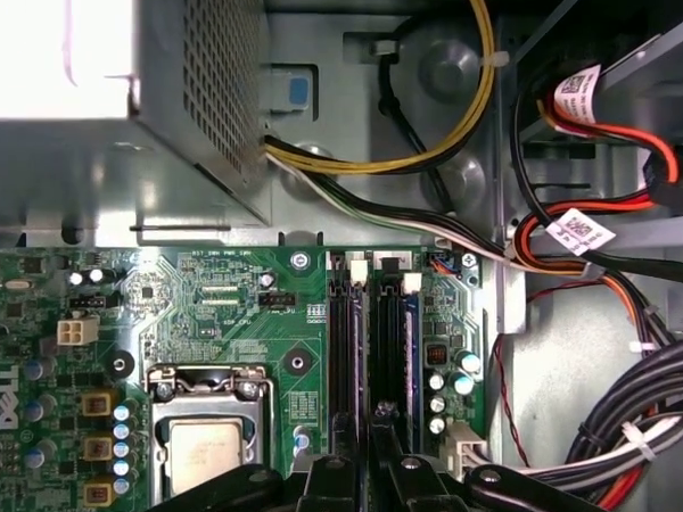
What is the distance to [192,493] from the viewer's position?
0.094 meters

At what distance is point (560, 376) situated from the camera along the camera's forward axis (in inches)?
8.48

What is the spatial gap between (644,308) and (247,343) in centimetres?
15.6

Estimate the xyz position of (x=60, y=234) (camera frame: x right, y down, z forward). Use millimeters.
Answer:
(-123, -9, 194)

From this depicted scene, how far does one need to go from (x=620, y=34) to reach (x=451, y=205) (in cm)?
9.0

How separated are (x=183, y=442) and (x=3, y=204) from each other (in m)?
0.113

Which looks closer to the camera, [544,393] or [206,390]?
[206,390]

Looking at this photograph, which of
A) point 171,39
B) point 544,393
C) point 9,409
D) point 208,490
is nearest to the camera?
point 171,39

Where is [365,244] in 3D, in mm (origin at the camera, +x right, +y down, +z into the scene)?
(11, -5, 204)

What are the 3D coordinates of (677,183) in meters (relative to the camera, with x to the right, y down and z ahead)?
(0.093, -0.020, 0.124)

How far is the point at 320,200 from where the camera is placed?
0.204 meters

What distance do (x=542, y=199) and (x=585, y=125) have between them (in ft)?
0.224

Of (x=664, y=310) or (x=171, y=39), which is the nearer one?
(x=171, y=39)

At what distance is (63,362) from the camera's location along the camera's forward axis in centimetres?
18.7

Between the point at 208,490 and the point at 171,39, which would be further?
the point at 208,490

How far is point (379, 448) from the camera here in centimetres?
12.4

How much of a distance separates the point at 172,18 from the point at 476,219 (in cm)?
16.7

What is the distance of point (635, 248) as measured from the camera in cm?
11.8

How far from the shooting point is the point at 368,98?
20.8cm

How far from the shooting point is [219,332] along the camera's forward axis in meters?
0.191

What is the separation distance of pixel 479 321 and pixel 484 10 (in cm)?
12.1

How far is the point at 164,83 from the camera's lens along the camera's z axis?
0.204ft

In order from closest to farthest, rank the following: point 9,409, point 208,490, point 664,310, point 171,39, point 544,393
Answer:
1. point 171,39
2. point 208,490
3. point 664,310
4. point 9,409
5. point 544,393
